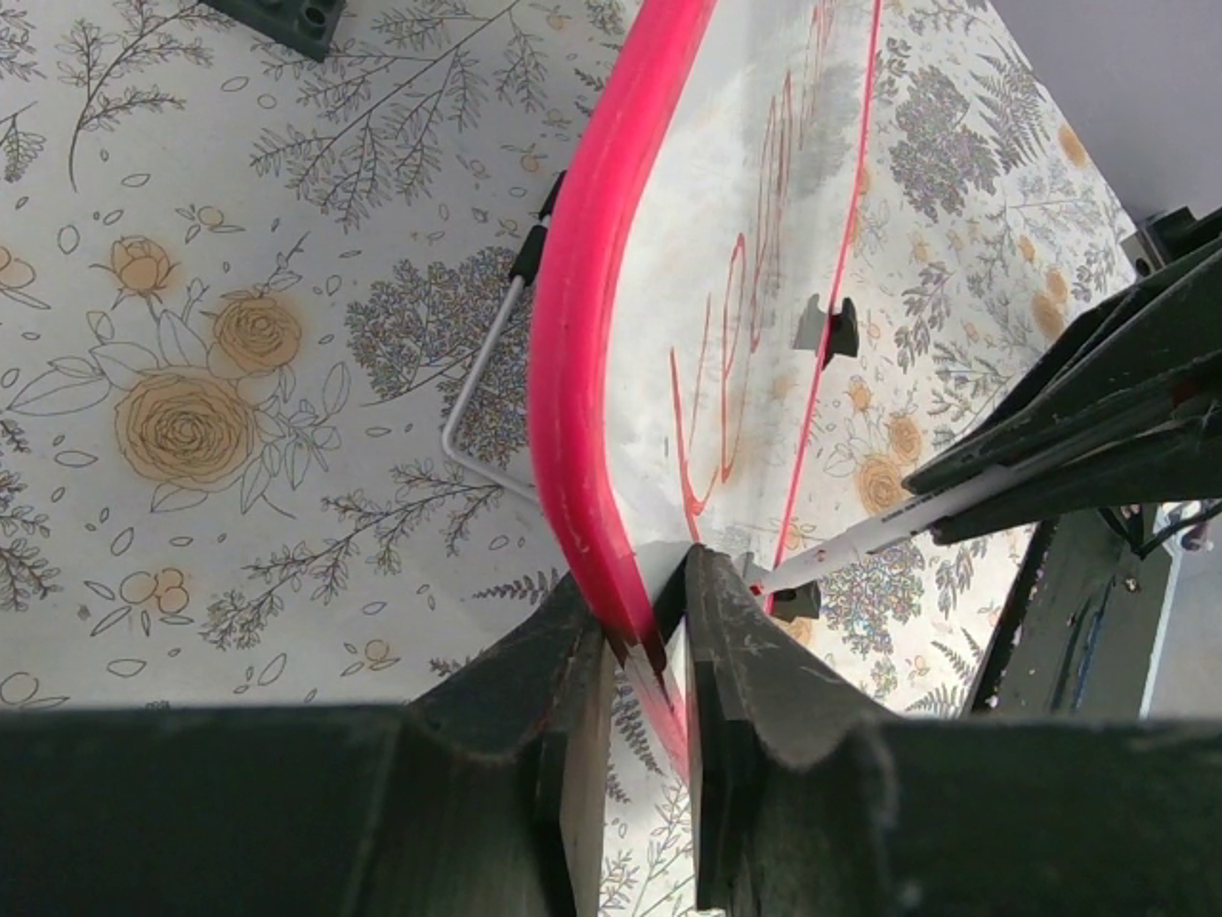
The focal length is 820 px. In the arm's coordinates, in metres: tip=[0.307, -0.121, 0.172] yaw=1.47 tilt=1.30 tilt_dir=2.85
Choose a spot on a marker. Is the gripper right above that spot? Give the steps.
Marker: pixel (890, 526)
Where the gripper would land: (400, 669)
Gap right in the image ~ 0.092 m
Gap up in the image ~ 0.029 m
Image right, in the arm's axes = (cos(yaw), sin(yaw)) = (cos(1.47), sin(1.47)) = (0.101, 0.995)
Image up, in the arm's axes = (-sin(yaw), cos(yaw)) = (-0.995, 0.101)
Move = gap right * image right + gap up * image up = 0.092 * (0.101, 0.995) + 0.029 * (-0.995, 0.101) = (-0.020, 0.094) m
Target = tip + move = (0.307, -0.121) + (-0.020, 0.094) = (0.287, -0.027) m
Distance to move = sqrt((-0.020)**2 + 0.094**2) = 0.096 m
Lined up (within 0.02 m)? 0.096 >= 0.02, so no
